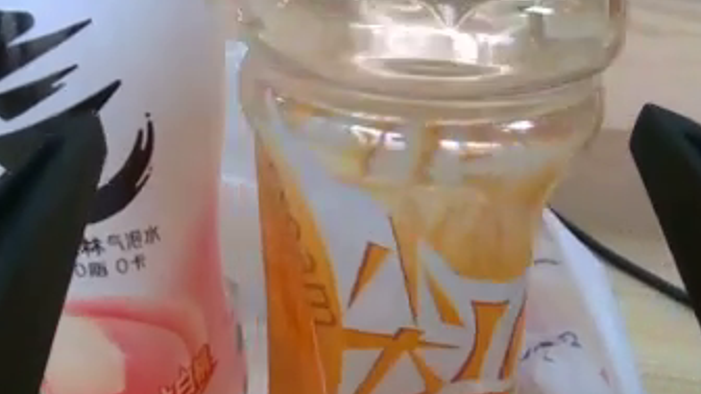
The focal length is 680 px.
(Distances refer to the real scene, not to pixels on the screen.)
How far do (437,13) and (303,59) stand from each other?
21mm

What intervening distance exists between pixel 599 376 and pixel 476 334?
103mm

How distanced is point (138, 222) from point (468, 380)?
0.269 ft

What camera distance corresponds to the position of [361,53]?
3.86 inches

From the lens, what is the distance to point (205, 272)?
0.186m

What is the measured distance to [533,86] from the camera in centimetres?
10.0

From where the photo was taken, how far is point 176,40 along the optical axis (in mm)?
146

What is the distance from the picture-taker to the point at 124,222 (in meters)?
0.157

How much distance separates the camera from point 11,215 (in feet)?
0.309

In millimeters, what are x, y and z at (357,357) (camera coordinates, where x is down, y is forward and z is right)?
(28, 122, 1)

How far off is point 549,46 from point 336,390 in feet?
0.232

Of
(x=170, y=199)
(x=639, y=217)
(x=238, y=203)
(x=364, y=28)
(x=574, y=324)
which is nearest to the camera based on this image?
(x=364, y=28)

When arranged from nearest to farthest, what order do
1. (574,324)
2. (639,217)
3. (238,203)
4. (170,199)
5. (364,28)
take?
(364,28)
(170,199)
(574,324)
(238,203)
(639,217)

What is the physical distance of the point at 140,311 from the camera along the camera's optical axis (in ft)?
0.571

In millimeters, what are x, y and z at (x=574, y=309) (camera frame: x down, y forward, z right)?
(35, 222, 70)

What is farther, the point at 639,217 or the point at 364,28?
the point at 639,217

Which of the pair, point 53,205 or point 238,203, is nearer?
point 53,205

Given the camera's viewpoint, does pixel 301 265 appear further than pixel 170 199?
No

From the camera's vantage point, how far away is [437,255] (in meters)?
0.109

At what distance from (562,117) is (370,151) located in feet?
0.097

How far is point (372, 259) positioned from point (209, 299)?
93 millimetres

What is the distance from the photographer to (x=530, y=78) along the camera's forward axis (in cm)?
9.9

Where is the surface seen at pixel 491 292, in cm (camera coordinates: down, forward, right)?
(1.6, 11.5, 2.3)
